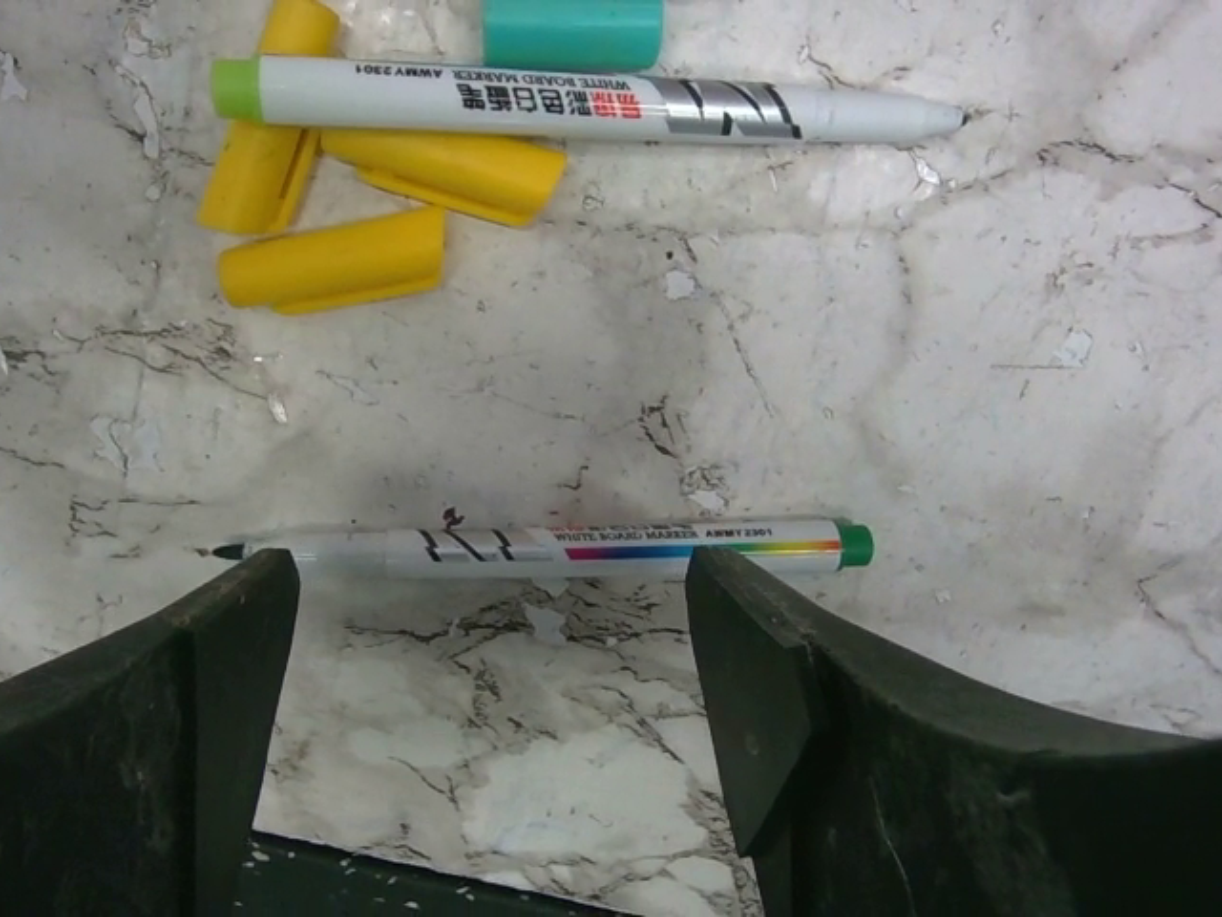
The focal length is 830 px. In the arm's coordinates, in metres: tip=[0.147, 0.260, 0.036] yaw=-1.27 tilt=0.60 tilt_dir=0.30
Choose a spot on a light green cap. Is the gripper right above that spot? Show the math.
Light green cap: pixel (235, 75)
Going straight down, the gripper lands at: (496, 530)
Error right in the image ≈ -0.039 m
Error up in the image ≈ 0.081 m
Image right, in the arm's axes = (cos(yaw), sin(yaw)) = (cos(-1.27), sin(-1.27)) = (0.296, -0.955)
Image up, in the arm's axes = (-sin(yaw), cos(yaw)) = (0.955, 0.296)
Move = error right × image right + error up × image up = -0.039 × (0.296, -0.955) + 0.081 × (0.955, 0.296) = (0.066, 0.061) m
Goal = tip + move = (0.147, 0.260) + (0.066, 0.061) = (0.213, 0.321) m
Length of the move = √(0.066² + 0.061²) = 0.090 m
Lined up (within 0.02 m)? 0.090 ≥ 0.02, so no
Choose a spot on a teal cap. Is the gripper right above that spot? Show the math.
Teal cap: pixel (600, 39)
Going straight down, the gripper lands at: (496, 530)
Error right in the image ≈ 0.019 m
Error up in the image ≈ 0.088 m
Image right, in the arm's axes = (cos(yaw), sin(yaw)) = (cos(-1.27), sin(-1.27)) = (0.296, -0.955)
Image up, in the arm's axes = (-sin(yaw), cos(yaw)) = (0.955, 0.296)
Move = error right × image right + error up × image up = 0.019 × (0.296, -0.955) + 0.088 × (0.955, 0.296) = (0.090, 0.008) m
Goal = tip + move = (0.147, 0.260) + (0.090, 0.008) = (0.237, 0.268) m
Length of the move = √(0.090² + 0.008²) = 0.090 m
Lined up (within 0.02 m)? 0.090 ≥ 0.02, so no
